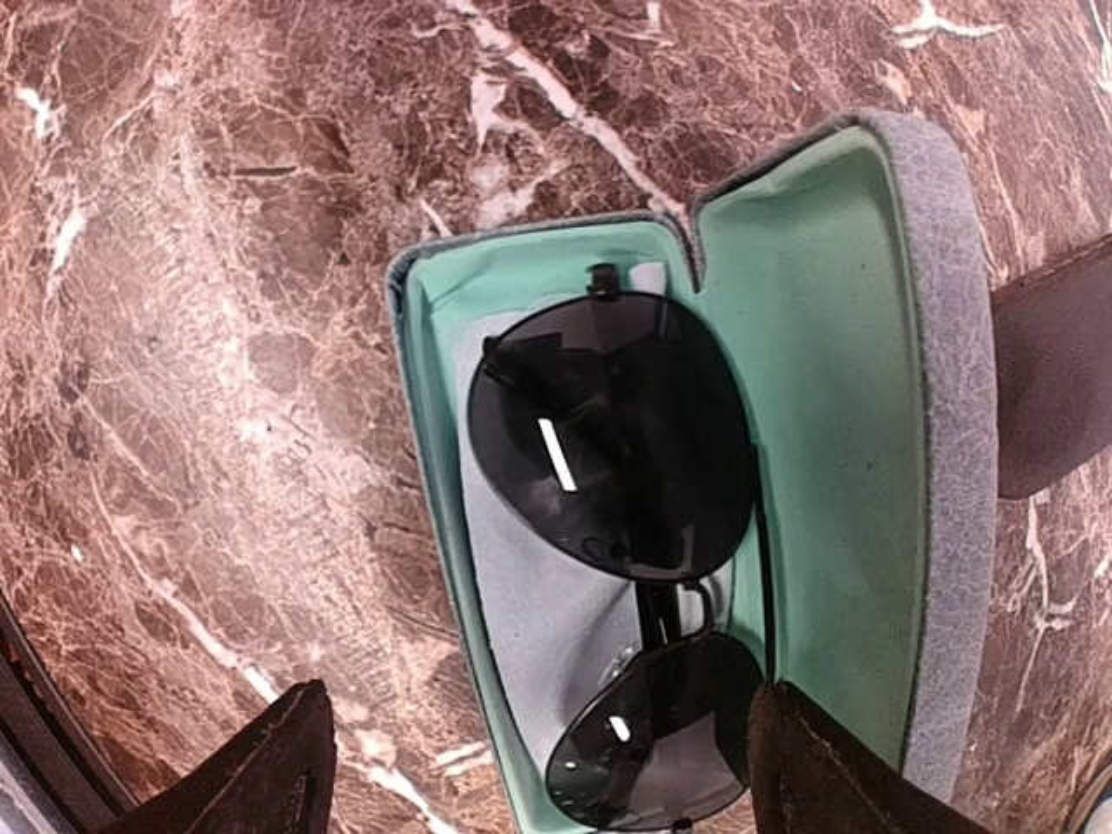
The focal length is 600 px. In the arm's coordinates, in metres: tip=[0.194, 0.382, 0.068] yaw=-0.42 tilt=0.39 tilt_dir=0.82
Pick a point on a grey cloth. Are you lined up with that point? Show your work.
Grey cloth: at (558, 615)
Spot straight below the gripper: (518, 623)
Gap right in the image ≈ 0.009 m
Gap up in the image ≈ 0.001 m
Image right, in the arm's axes = (cos(yaw), sin(yaw)) = (cos(-0.42), sin(-0.42)) = (0.913, -0.408)
Image up, in the arm's axes = (-sin(yaw), cos(yaw)) = (0.408, 0.913)
Move = gap right × image right + gap up × image up = 0.009 × (0.913, -0.408) + 0.001 × (0.408, 0.913) = (0.009, -0.003) m
Goal = tip + move = (0.194, 0.382) + (0.009, -0.003) = (0.203, 0.379) m
Distance to move = √(0.009² + (-0.003)²) = 0.009 m
Lined up (within 0.02 m)? 0.009 < 0.02, so yes
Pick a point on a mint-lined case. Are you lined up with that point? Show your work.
Mint-lined case: at (831, 261)
Spot straight below the gripper: (518, 623)
Gap right in the image ≈ 0.053 m
Gap up in the image ≈ 0.078 m
Image right, in the arm's axes = (cos(yaw), sin(yaw)) = (cos(-0.42), sin(-0.42)) = (0.913, -0.408)
Image up, in the arm's axes = (-sin(yaw), cos(yaw)) = (0.408, 0.913)
Move = gap right × image right + gap up × image up = 0.053 × (0.913, -0.408) + 0.078 × (0.408, 0.913) = (0.080, 0.050) m
Goal = tip + move = (0.194, 0.382) + (0.080, 0.050) = (0.274, 0.432) m
Distance to move = √(0.080² + 0.050²) = 0.094 m
Lined up (within 0.02 m)? 0.094 ≥ 0.02, so no
